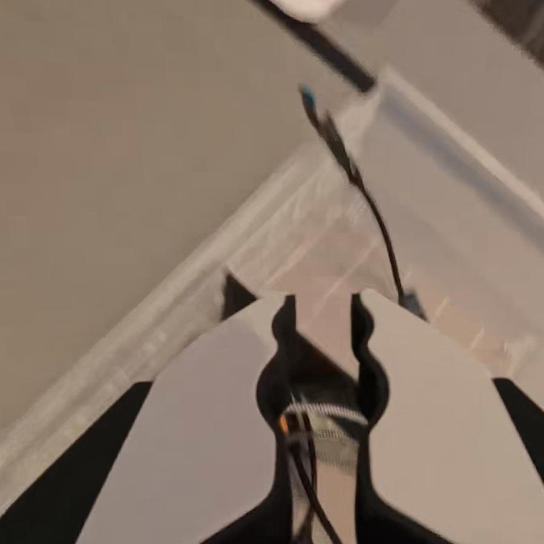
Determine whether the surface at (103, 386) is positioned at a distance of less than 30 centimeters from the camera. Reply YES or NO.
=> YES
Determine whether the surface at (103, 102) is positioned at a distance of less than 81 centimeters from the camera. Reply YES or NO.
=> YES
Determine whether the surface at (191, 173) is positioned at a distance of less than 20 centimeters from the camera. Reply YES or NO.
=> NO
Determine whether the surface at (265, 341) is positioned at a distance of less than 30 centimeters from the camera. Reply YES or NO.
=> YES
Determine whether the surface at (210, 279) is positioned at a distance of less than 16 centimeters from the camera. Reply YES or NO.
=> NO
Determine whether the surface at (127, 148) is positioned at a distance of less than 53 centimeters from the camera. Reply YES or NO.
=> YES
